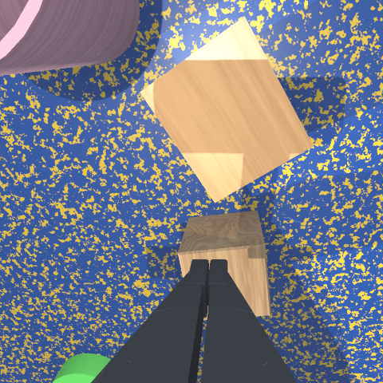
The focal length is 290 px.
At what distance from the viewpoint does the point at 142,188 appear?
0.649 ft

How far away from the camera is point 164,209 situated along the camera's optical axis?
20.1 cm

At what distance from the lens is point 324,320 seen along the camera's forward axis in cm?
21.6

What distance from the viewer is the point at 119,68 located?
0.174m

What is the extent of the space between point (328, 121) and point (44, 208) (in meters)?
0.200

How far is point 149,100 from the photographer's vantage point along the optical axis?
11.5 cm

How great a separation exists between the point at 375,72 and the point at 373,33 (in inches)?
0.81

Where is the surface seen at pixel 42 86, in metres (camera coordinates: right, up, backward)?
(-0.091, 0.064, -0.184)

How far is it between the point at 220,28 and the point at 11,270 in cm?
23.1

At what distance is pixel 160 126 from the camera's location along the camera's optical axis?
0.182 metres

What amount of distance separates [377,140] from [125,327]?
0.234m

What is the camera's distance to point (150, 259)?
0.216 metres

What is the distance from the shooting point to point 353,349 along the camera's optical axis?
22.2 centimetres

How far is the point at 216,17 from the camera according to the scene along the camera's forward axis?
0.158 metres

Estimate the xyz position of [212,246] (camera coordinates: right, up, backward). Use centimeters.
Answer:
(1.2, -3.0, -15.7)

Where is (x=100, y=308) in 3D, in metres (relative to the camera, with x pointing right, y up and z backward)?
(-0.073, -0.094, -0.238)

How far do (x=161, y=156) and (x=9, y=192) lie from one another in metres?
0.112
